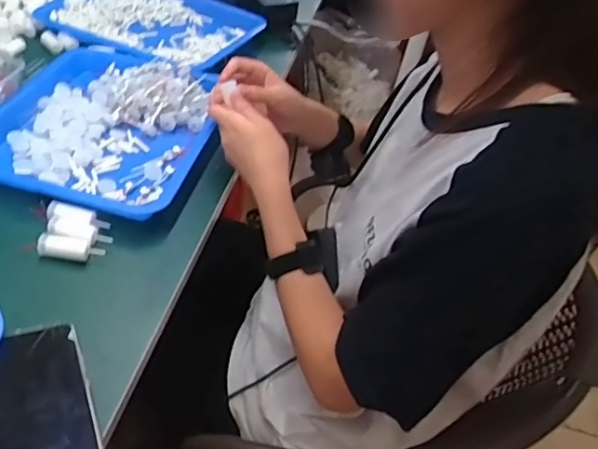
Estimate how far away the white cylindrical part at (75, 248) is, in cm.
55.1
